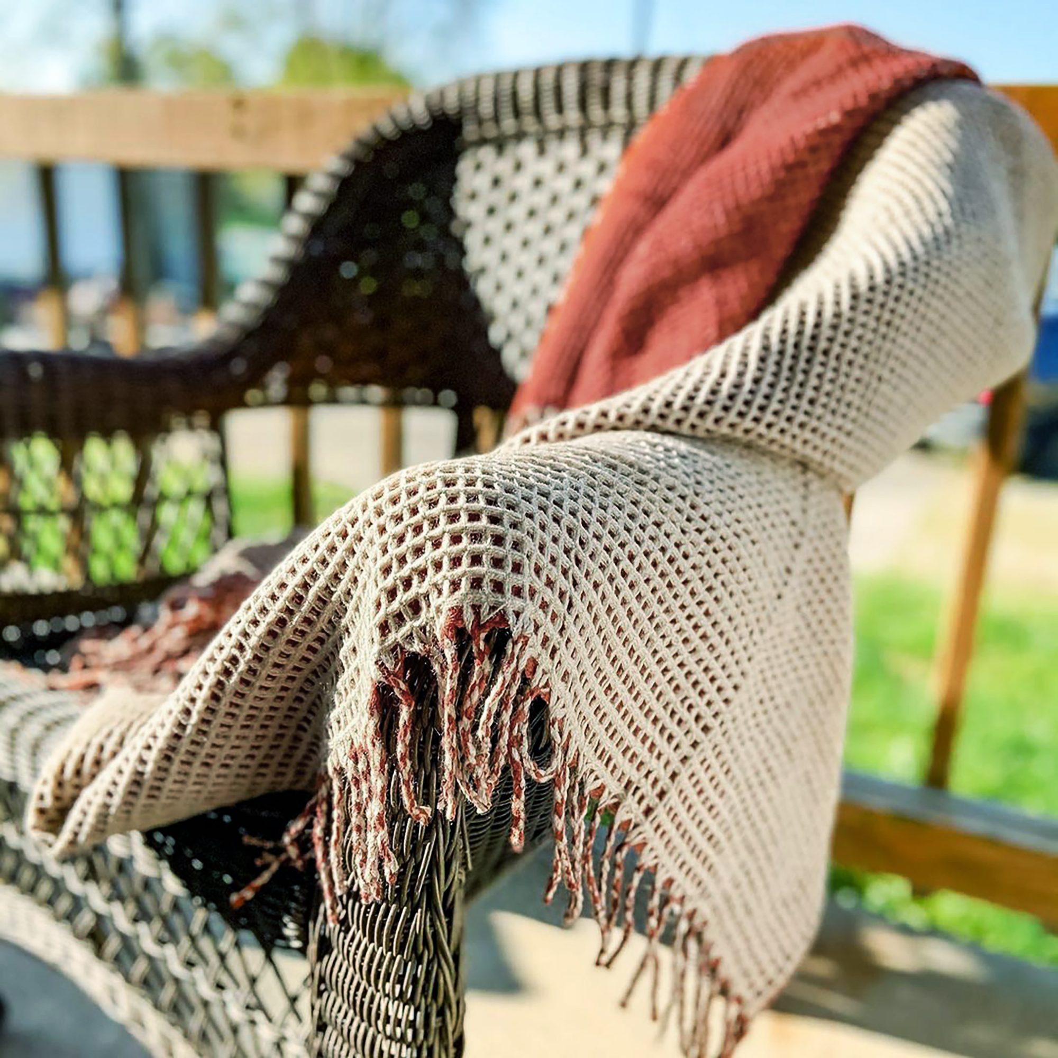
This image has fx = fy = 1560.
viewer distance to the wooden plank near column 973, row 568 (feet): 6.6
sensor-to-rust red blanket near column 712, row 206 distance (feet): 5.3
